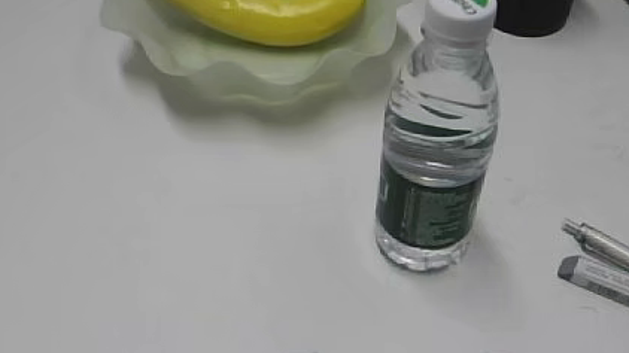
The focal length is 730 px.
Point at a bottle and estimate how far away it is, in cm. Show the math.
Location: (441, 100)
Endpoints: (385, 121), (495, 131)
Size in pixels = √((495 - 385)² + (131 - 121)²) = 110 px
True size ≈ 5.4 cm
Depth = focal length × true size / size in pixels = 730 × 5.4 / 110 = 35.8 cm
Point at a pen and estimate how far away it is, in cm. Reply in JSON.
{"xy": [601, 245], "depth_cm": 45.0}
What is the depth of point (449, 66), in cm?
33.4
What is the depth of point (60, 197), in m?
0.450
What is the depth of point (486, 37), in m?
0.329
